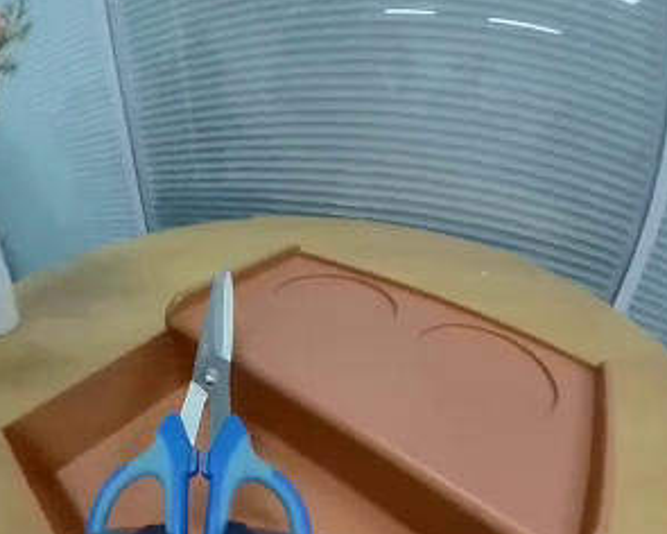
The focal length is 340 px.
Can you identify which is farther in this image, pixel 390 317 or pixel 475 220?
pixel 475 220

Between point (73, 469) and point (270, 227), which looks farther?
point (270, 227)

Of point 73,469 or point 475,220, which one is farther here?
point 475,220

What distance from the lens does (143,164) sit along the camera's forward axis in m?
0.780

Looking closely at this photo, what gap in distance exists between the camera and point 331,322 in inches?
8.72

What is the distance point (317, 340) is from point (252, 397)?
51 mm

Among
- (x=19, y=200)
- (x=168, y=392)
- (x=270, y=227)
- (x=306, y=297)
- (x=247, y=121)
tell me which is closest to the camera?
(x=168, y=392)

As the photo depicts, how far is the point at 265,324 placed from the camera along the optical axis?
0.211 meters

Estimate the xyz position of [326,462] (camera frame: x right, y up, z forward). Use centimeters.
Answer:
(0.2, -10.2, 16.7)

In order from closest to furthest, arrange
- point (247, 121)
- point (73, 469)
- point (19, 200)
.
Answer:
point (73, 469), point (247, 121), point (19, 200)

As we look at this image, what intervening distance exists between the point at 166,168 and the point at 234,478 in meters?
0.842

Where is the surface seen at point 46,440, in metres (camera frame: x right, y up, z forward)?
(-0.158, -0.094, 0.129)

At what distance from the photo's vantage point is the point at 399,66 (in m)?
0.628

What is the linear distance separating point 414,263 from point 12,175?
4.149 ft

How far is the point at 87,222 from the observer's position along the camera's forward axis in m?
0.879

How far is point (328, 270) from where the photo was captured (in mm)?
290

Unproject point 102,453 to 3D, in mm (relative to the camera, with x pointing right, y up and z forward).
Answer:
(-137, -113, 155)

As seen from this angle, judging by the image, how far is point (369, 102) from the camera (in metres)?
0.663

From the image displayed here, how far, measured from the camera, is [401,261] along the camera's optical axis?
530 millimetres

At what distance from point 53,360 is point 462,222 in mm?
709

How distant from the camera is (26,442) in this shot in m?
0.118

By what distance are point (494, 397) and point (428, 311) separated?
81 mm

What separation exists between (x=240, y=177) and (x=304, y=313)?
608mm
